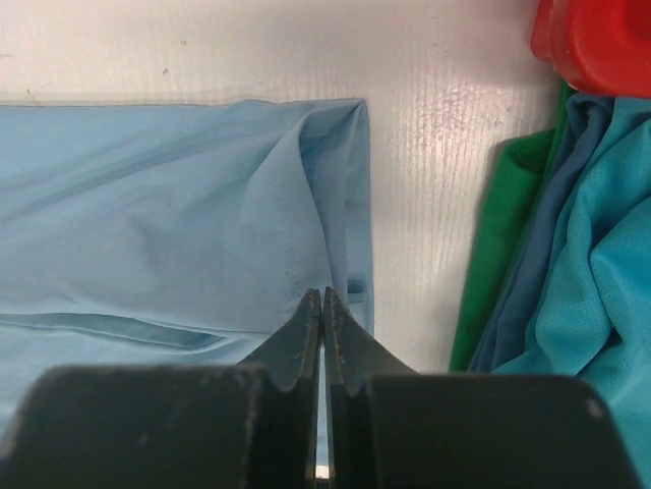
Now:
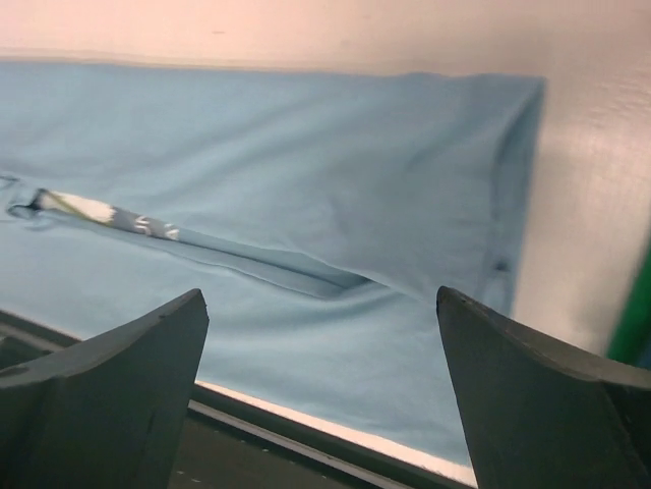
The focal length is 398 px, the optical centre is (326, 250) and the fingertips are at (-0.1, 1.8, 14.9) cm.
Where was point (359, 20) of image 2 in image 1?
[175, 47]
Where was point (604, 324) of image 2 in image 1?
[451, 317]
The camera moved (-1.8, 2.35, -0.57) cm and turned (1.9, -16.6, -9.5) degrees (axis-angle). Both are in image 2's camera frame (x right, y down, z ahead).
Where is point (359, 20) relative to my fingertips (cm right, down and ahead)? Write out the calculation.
In image 1: (175, 47)
Lens distortion: small
With the camera's turn undone = (175, 47) rotated by (-1.9, 16.6, 9.5) degrees = (329, 62)
Shift in y = 62 - 20 = 42 px
Pixels from centre = 62 - 250 = -188 px
Depth = (focal length × move down - pixels from centre × move ahead) / shift = (398 × 2.35 - (-188) × (-0.57)) / 42 = (935.3 - 107.16) / 42 = 828.14 / 42 = 19.7 cm
Right of the camera = (x - centre x) × depth / focal length = (359 - 326) × 19.7 / 398 = 1.6 cm
Down from the camera = (y - centre y) × depth / focal length = (20 - 250) × 19.7 / 398 = -11.4 cm
From the fingertips = (right, down, depth) - fingertips = (1.6, -11.4, 19.7) - (-0.1, 1.8, 14.9) = (1.7, -13.2, 4.8) cm
Is that point where the fingertips would close? no
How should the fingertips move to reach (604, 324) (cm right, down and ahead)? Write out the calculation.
In image 1: (451, 317)
Lens distortion: small
With the camera's turn undone = (451, 317) rotated by (-1.9, 16.6, 9.5) degrees = (579, 375)
Shift in y = 375 - 324 = 51 px
Pixels from centre = 375 - 250 = 125 px
Depth = (focal length × move down - pixels from centre × move ahead) / shift = (398 × 2.35 - 125 × (-0.57)) / 51 = (935.3 - (-71.25)) / 51 = 1006.55 / 51 = 19.7 cm
Right of the camera ≈ 13.9 cm
Down from the camera ≈ 3.7 cm
From the fingertips = (right, down, depth) - fingertips = (13.9, 3.7, 19.7) - (-0.1, 1.8, 14.9) = (14.0, 1.9, 4.8) cm
Is that point where the fingertips would close? no
